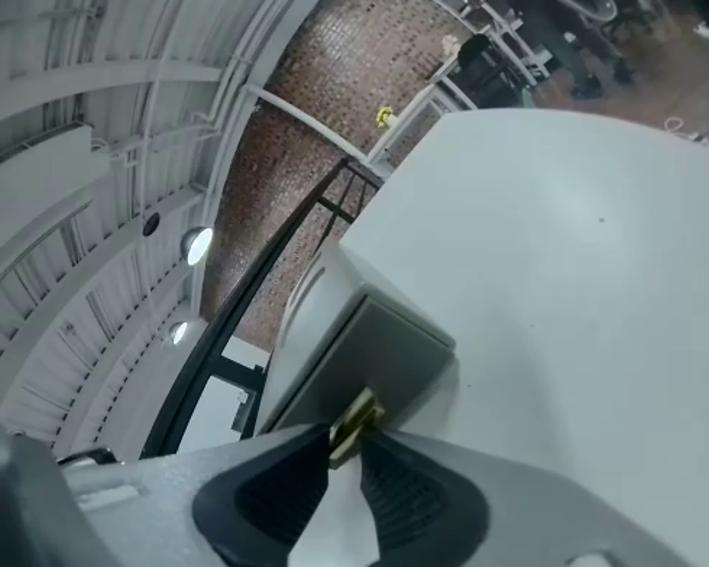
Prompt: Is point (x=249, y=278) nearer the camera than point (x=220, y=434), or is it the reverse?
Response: point (x=249, y=278)

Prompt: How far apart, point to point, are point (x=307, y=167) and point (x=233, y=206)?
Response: approximately 1.37 m

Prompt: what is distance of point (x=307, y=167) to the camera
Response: approximately 2.79 m

